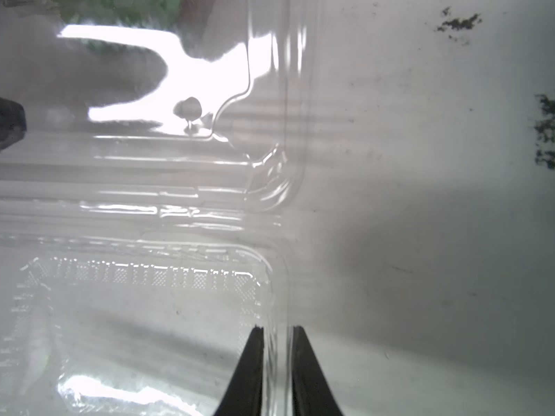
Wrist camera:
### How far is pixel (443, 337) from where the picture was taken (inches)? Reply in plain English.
The camera sees pixel (443, 337) at a depth of 5.2 inches.

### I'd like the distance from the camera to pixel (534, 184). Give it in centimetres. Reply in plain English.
In camera coordinates, pixel (534, 184) has a depth of 13.9 centimetres.

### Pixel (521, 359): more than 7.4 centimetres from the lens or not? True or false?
True.

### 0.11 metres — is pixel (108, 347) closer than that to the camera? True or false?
False.

